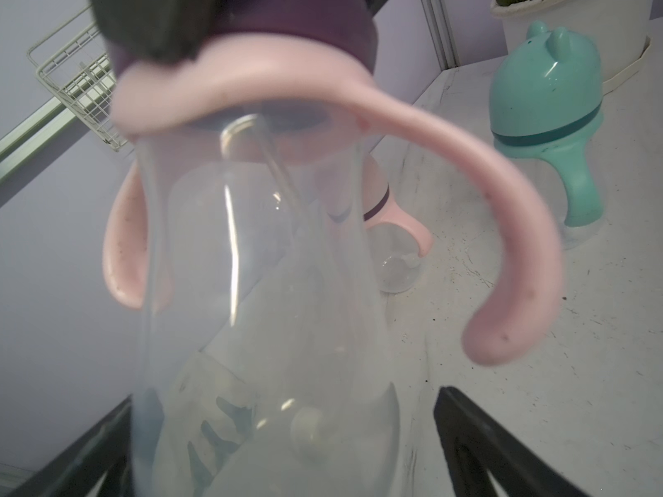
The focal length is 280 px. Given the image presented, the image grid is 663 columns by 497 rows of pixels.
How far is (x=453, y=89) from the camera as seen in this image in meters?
0.632

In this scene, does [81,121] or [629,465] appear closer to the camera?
[629,465]

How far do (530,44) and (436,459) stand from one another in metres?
0.313

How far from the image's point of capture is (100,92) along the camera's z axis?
1.126 feet

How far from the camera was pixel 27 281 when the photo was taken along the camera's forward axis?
1.209 ft

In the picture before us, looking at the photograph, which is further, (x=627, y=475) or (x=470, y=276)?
(x=470, y=276)

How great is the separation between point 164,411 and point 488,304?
174 millimetres

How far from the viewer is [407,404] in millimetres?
288

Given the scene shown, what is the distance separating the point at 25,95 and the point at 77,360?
384 mm

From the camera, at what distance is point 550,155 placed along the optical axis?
23.4cm

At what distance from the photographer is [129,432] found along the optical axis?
2.92 inches

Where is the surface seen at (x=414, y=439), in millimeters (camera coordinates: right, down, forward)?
(73, 162, 266)

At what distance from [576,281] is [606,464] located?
13.8cm

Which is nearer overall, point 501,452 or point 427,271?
point 501,452

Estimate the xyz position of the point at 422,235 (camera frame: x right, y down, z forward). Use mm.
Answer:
(87, -12, 286)

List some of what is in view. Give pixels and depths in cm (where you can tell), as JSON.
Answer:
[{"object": "mint bottle", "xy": [543, 108], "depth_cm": 21.8}, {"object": "pink two-handled ring", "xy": [441, 134]}]

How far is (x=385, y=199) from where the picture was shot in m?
0.289

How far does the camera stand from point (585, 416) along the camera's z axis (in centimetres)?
22.8
